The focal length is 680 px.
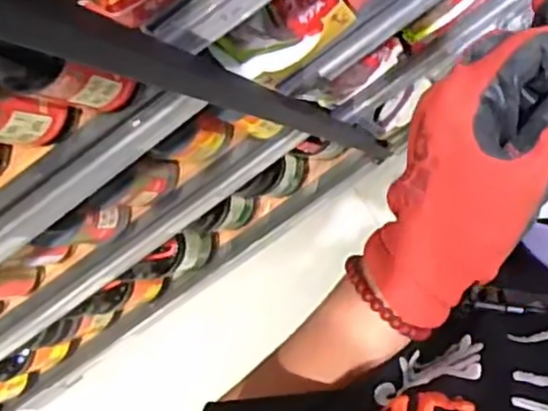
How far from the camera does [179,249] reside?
117.1 cm

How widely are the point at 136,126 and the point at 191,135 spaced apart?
204mm

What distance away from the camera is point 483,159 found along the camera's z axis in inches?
10.48

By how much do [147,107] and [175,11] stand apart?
0.452 feet

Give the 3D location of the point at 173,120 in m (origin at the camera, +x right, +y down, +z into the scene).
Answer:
(-0.085, -0.078, 0.647)

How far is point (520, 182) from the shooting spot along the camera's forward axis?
0.267m

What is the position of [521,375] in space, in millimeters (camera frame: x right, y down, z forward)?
(102, 70, 265)

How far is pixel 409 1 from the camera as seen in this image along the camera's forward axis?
2.407 ft

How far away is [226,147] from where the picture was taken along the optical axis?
92.5cm

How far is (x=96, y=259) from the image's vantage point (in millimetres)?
990

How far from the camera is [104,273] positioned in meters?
1.009

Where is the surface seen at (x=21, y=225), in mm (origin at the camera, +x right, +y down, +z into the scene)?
(-215, 17, 663)

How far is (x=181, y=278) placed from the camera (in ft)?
4.217

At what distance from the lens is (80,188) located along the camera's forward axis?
26.18 inches
